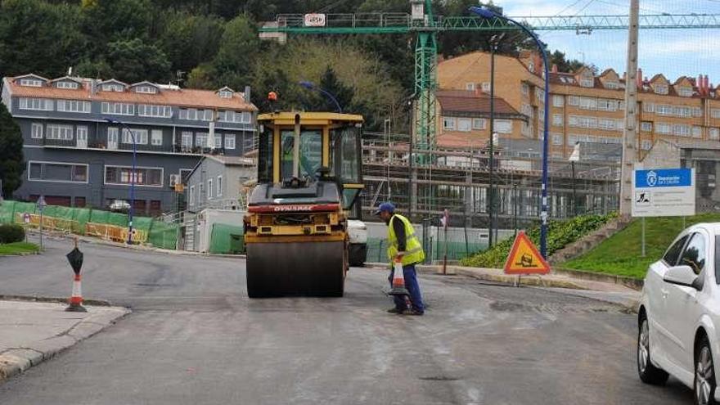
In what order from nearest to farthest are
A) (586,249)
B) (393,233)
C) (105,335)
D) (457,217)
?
(105,335)
(393,233)
(586,249)
(457,217)

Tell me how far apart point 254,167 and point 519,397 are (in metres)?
59.8

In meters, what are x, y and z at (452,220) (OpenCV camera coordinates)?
(5.85, 1.13, 66.31)

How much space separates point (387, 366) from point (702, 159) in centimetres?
3713

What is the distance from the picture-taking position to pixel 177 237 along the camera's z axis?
73.6 m

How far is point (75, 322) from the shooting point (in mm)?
14867

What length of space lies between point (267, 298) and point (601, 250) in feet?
61.7

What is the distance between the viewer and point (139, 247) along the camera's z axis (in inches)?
2766

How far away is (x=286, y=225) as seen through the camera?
18844 mm

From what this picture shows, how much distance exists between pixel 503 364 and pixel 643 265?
20.6 meters

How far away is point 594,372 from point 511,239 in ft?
110

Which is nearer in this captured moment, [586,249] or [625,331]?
[625,331]

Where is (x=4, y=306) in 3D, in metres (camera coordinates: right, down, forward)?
(-5.88, 1.72, 17.42)

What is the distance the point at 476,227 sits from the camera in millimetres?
65250

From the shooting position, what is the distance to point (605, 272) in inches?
1204

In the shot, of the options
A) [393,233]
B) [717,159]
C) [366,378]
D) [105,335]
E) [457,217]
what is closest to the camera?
[366,378]

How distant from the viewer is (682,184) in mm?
28672

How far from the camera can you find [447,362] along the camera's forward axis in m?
11.4

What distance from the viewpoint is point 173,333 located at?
555 inches

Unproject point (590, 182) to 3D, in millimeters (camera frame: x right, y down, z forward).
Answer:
(14744, -1257, 67375)

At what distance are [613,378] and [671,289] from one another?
1.54m

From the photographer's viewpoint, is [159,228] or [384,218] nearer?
[384,218]

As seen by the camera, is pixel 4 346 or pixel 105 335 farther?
pixel 105 335
